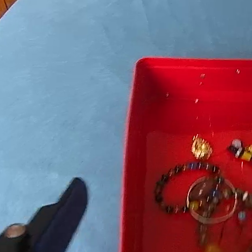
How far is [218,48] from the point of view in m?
0.363

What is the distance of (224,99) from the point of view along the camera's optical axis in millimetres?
296

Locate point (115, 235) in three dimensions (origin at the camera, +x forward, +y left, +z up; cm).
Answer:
(22.1, 1.3, -10.4)

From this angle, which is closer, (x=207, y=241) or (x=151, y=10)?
(x=207, y=241)

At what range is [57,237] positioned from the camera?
82 mm

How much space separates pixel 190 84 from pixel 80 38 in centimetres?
22.9

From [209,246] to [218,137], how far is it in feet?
0.409

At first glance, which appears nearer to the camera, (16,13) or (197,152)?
(197,152)

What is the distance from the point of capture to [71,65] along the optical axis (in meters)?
0.371

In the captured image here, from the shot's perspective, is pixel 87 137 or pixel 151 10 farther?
pixel 151 10

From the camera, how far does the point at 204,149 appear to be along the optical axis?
0.260 m

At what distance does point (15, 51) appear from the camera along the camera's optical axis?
0.417 metres

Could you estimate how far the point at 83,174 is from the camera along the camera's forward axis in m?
0.263

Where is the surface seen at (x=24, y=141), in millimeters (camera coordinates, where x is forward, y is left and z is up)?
(297, 129, -20)

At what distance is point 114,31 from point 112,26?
0.022 metres

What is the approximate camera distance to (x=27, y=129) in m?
0.307

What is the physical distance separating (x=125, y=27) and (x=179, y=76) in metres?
0.195
